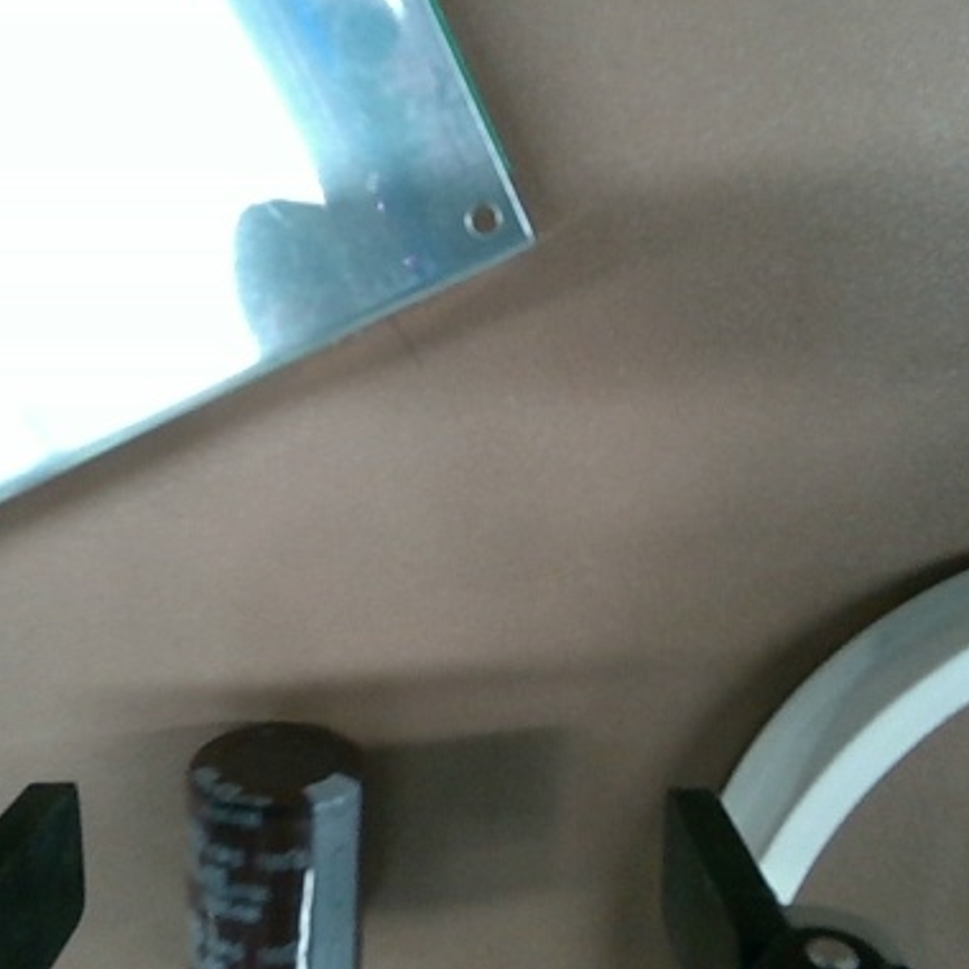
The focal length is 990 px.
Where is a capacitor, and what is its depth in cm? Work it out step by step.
Pixel: (274, 891)
Opposite edges: (189, 893), (360, 893)
Apparent size = 360 - 189 = 171 px
Physical size ≈ 2.7 cm
Distance from the camera = focal length · physical size / apparent size = 990 · 2.7 / 171 = 15.6 cm
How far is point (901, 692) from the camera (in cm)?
14.4
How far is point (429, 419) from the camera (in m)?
0.165
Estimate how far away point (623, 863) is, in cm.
17.8
